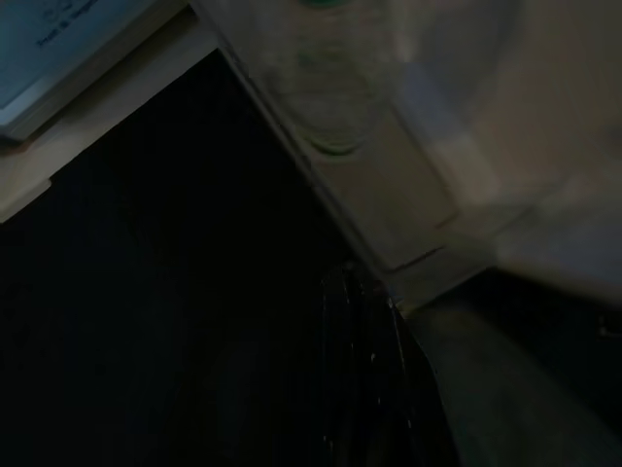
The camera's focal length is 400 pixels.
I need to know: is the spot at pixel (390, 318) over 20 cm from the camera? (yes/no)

No

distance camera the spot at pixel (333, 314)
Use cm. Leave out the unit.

8.1

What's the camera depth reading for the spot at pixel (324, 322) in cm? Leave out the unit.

8.0

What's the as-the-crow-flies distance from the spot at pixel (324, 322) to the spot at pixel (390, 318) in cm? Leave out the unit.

1.3

